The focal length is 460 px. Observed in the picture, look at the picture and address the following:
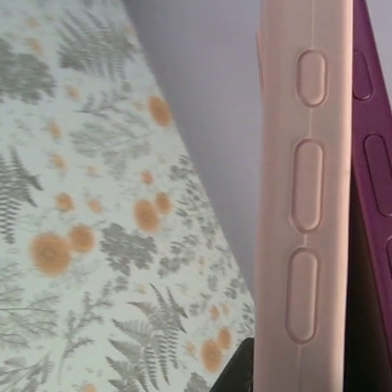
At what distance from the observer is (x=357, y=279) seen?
0.070 meters

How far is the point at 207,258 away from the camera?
2.126ft

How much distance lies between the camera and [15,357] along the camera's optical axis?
394mm

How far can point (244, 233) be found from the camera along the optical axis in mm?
733

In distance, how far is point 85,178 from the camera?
517 mm

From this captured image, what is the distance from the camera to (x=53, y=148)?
496 mm

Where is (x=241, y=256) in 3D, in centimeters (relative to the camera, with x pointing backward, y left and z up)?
(-73.2, -7.4, -9.8)

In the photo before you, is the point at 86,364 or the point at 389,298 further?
the point at 86,364

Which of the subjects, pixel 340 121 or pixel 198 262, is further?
pixel 198 262

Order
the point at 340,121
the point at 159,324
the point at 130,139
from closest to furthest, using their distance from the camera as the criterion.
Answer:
the point at 340,121, the point at 159,324, the point at 130,139

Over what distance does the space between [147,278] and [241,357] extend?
47.3cm

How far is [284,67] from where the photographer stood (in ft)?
0.196

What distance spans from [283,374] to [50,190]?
44.5 cm

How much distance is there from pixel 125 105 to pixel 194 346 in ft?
1.035

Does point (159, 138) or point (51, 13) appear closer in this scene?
point (51, 13)

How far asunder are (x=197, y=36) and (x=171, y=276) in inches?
14.20

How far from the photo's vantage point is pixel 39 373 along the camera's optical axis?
406 mm

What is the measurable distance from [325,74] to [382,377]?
0.045 meters

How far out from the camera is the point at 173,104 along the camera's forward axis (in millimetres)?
737

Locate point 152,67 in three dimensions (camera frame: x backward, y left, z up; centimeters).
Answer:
(-73.6, 6.4, 20.0)

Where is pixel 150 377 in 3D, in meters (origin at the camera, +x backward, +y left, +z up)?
(-0.497, 0.046, -0.192)

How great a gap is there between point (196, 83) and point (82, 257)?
351 millimetres

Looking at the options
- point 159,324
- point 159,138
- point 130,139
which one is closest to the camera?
point 159,324
